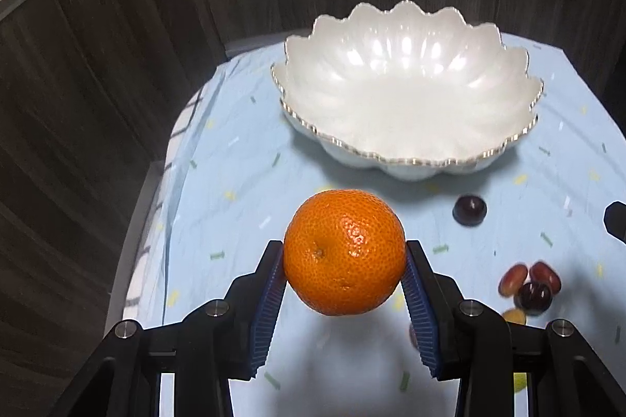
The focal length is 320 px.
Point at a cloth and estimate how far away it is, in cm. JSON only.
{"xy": [327, 391], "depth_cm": 18.4}
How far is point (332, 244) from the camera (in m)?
0.10
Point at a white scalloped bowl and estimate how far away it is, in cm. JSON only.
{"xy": [417, 95], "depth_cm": 36.4}
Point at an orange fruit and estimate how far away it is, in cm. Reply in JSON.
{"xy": [345, 251], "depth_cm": 9.8}
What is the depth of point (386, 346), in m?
0.20
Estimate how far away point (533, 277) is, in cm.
21.4
